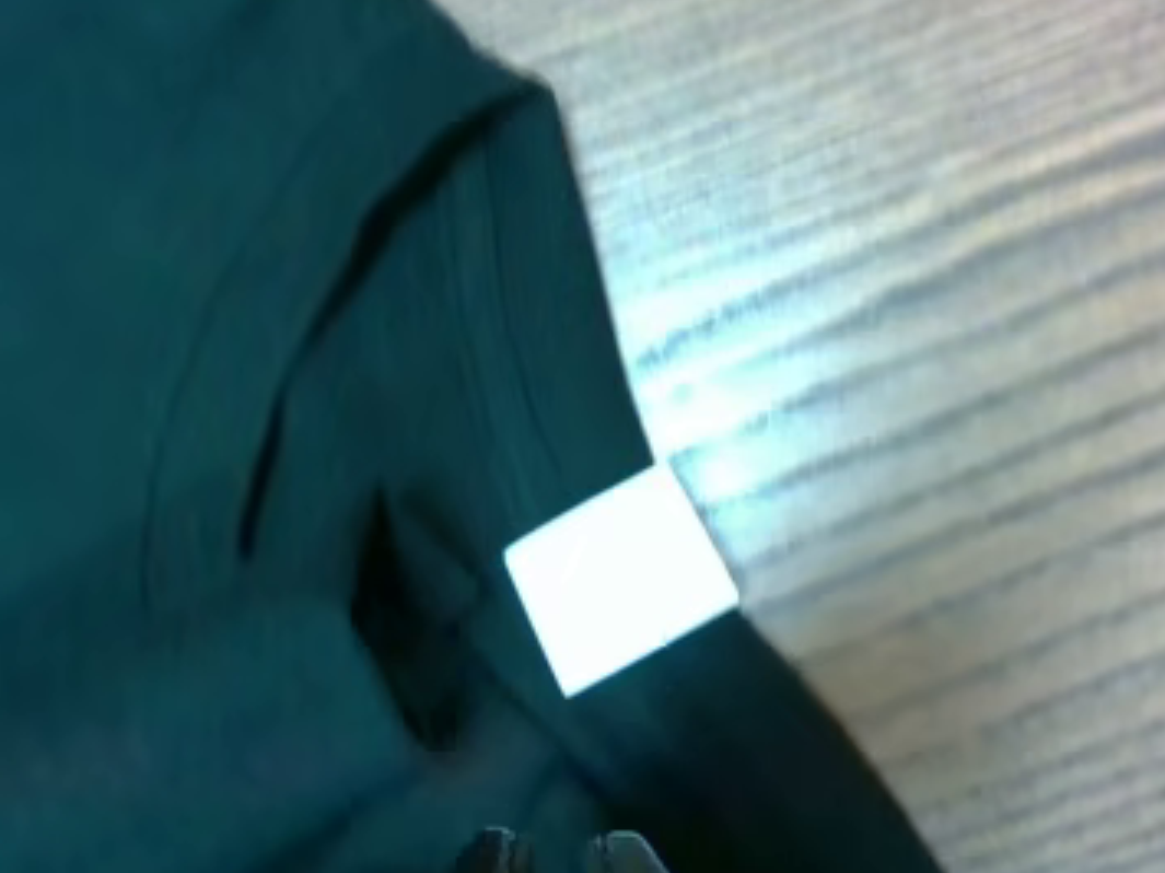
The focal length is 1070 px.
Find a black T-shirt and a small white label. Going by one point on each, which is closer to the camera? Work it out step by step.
Black T-shirt: pixel (70, 385), depth ≈ 21.2 cm
Small white label: pixel (621, 582), depth ≈ 18.9 cm
Comparison: 18.9 < 21.2
Answer: small white label
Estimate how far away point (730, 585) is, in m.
0.19
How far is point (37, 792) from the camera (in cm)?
20.2
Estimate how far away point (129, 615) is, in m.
0.20
